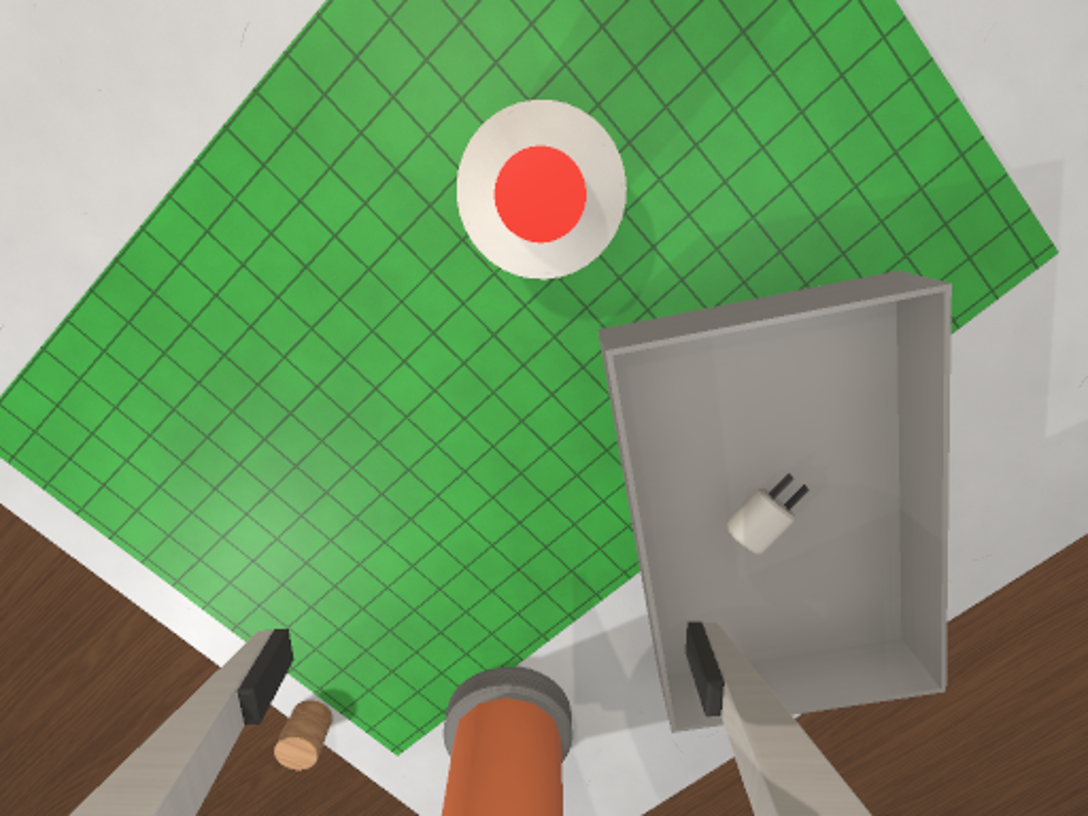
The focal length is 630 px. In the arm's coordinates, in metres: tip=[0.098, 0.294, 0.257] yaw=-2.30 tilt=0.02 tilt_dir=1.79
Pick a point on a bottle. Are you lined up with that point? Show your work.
Bottle: pixel (540, 190)
Going straight down, the gripper lands at: (529, 317)
Gap right in the picture ~ 0.009 m
Gap up in the picture ~ 0.070 m
Picture right, in the arm's axes = (cos(yaw), sin(yaw)) = (cos(-2.30), sin(-2.30)) = (-0.666, -0.746)
Picture up, in the arm's axes = (-sin(yaw), cos(yaw)) = (0.746, -0.666)
Move = gap right * picture right + gap up * picture up = 0.009 * (-0.666, -0.746) + 0.070 * (0.746, -0.666) = (0.046, -0.053) m
Goal = tip + move = (0.098, 0.294) + (0.046, -0.053) = (0.144, 0.241) m
Distance to move = sqrt(0.046**2 + (-0.053)**2) = 0.070 m
Lined up (within 0.02 m)? 0.070 >= 0.02, so no
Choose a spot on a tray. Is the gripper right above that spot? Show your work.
Tray: pixel (817, 428)
Going straight down, the gripper lands at: (529, 317)
Gap right in the picture ~ 0.170 m
Gap up in the picture ~ -0.070 m
Picture right, in the arm's axes = (cos(yaw), sin(yaw)) = (cos(-2.30), sin(-2.30)) = (-0.666, -0.746)
Picture up, in the arm's axes = (-sin(yaw), cos(yaw)) = (0.746, -0.666)
Move = gap right * picture right + gap up * picture up = 0.170 * (-0.666, -0.746) + (-0.070) * (0.746, -0.666) = (-0.165, -0.080) m
Goal = tip + move = (0.098, 0.294) + (-0.165, -0.080) = (-0.067, 0.214) m
Distance to move = sqrt((-0.165)**2 + (-0.080)**2) = 0.183 m
Lined up (within 0.02 m)? 0.183 >= 0.02, so no
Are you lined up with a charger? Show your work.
Charger: pixel (763, 517)
Going straight down, the gripper lands at: (529, 317)
Gap right in the picture ~ 0.135 m
Gap up in the picture ~ -0.117 m
Picture right, in the arm's axes = (cos(yaw), sin(yaw)) = (cos(-2.30), sin(-2.30)) = (-0.666, -0.746)
Picture up, in the arm's axes = (-sin(yaw), cos(yaw)) = (0.746, -0.666)
Move = gap right * picture right + gap up * picture up = 0.135 * (-0.666, -0.746) + (-0.117) * (0.746, -0.666) = (-0.177, -0.023) m
Goal = tip + move = (0.098, 0.294) + (-0.177, -0.023) = (-0.079, 0.271) m
Distance to move = sqrt((-0.177)**2 + (-0.023)**2) = 0.178 m
Lined up (within 0.02 m)? 0.178 >= 0.02, so no
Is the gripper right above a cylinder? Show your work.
Cylinder: pixel (304, 736)
Going straight down, the gripper lands at: (529, 317)
Gap right in the picture ~ -0.159 m
Gap up in the picture ~ -0.276 m
Picture right, in the arm's axes = (cos(yaw), sin(yaw)) = (cos(-2.30), sin(-2.30)) = (-0.666, -0.746)
Picture up, in the arm's axes = (-sin(yaw), cos(yaw)) = (0.746, -0.666)
Move = gap right * picture right + gap up * picture up = -0.159 * (-0.666, -0.746) + (-0.276) * (0.746, -0.666) = (-0.100, 0.302) m
Goal = tip + move = (0.098, 0.294) + (-0.100, 0.302) = (-0.002, 0.596) m
Distance to move = sqrt((-0.100)**2 + 0.302**2) = 0.318 m
Lined up (within 0.02 m)? 0.318 >= 0.02, so no
